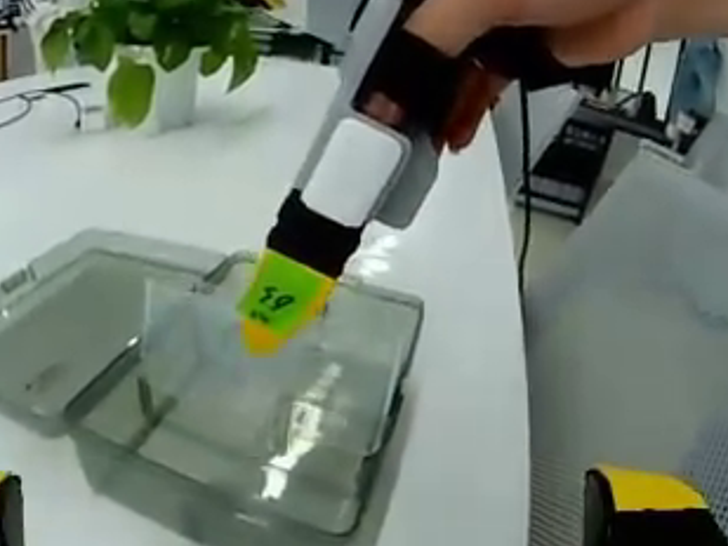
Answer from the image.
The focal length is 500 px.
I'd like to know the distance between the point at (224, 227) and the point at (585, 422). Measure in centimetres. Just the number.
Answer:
32.5
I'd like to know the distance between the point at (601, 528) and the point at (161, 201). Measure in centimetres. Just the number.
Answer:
45.4
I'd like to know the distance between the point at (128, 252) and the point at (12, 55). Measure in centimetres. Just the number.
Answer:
469.3
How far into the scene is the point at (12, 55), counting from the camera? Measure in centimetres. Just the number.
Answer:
335.2
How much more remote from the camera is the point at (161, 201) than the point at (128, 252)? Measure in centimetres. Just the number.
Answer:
14.4
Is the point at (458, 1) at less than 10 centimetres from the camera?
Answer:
No
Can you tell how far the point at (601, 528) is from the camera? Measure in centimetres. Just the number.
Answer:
8.4
